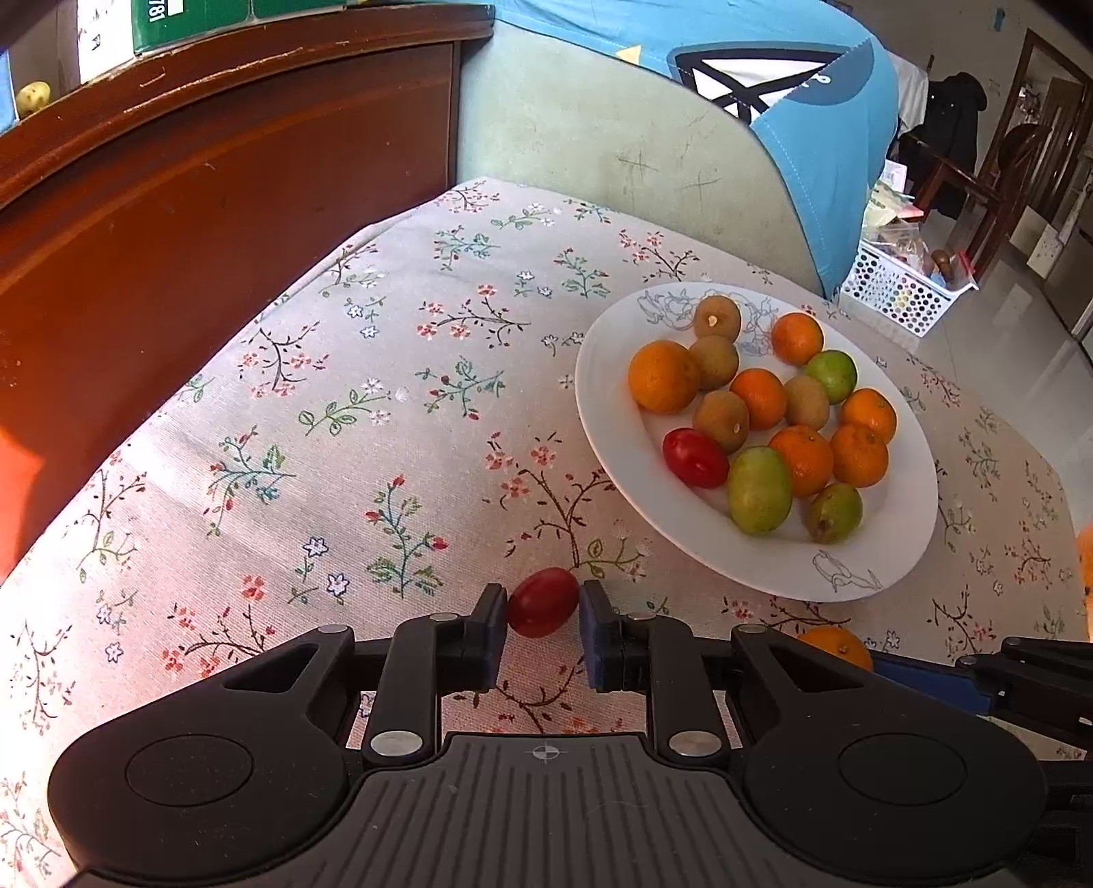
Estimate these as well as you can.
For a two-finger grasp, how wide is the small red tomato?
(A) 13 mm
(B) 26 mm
(B) 26 mm
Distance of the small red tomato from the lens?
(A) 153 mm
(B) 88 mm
(A) 153 mm
